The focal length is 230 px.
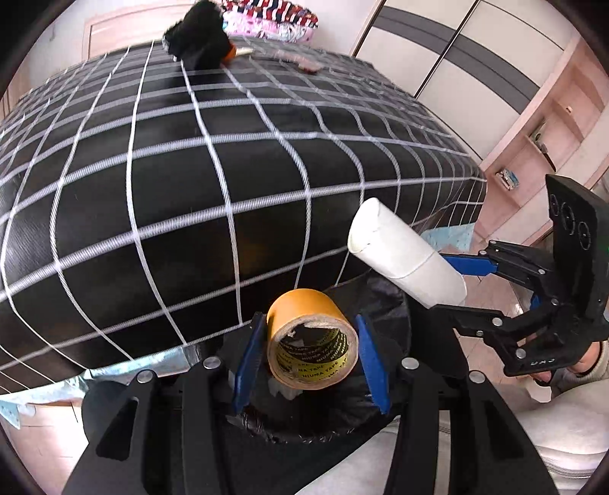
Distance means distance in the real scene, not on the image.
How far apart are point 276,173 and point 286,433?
0.209 meters

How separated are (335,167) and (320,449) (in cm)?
24.0

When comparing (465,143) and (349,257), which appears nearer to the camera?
(349,257)

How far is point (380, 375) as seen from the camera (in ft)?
0.248

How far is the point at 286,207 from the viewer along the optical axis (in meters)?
0.128

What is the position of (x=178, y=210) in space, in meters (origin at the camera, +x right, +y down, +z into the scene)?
(-0.062, -0.023, 0.096)

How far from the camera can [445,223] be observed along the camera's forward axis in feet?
1.205

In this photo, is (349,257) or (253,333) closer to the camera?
(253,333)

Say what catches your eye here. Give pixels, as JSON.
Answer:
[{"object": "yellow tape roll", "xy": [312, 338]}]

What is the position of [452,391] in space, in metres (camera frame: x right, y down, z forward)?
(0.052, 0.048, 0.064)

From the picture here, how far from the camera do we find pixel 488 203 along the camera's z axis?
1.515 metres

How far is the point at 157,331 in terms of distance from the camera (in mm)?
122

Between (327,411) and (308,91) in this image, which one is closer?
(308,91)

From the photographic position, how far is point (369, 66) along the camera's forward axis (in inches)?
18.40

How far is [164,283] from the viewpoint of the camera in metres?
0.104

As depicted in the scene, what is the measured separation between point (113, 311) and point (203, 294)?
0.187 feet

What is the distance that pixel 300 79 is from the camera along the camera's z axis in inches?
8.74

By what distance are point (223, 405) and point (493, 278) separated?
2.087 meters
